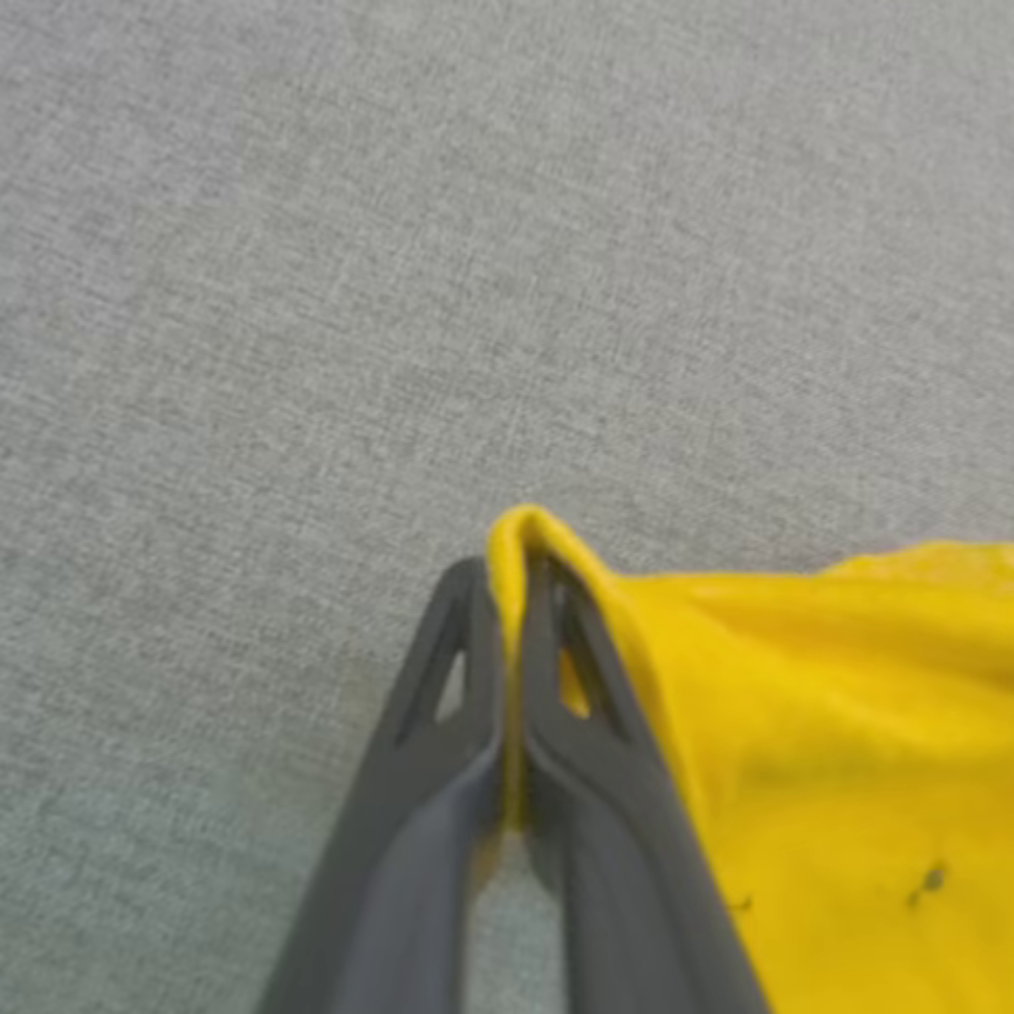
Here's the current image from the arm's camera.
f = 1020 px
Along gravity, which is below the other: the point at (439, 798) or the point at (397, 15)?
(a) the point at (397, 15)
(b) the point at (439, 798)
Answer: (a)
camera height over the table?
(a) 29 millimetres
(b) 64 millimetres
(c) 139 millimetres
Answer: (c)
